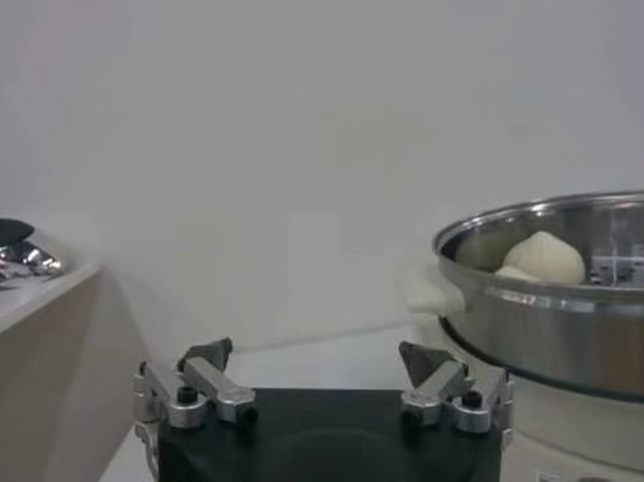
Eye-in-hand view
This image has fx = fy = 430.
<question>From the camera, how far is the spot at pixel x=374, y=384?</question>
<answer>Approximately 581mm.</answer>
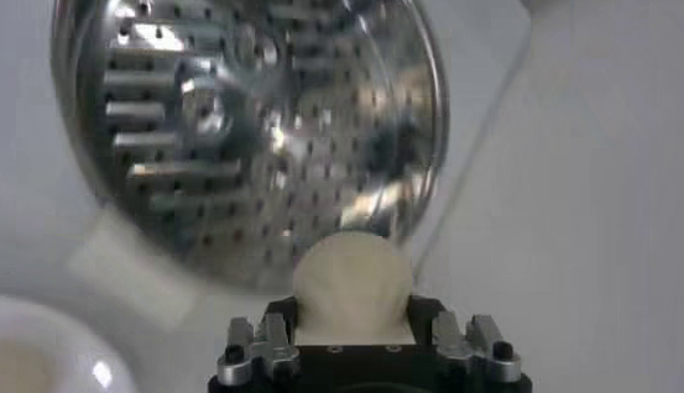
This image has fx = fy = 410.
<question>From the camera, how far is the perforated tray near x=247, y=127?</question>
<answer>Approximately 345mm.</answer>
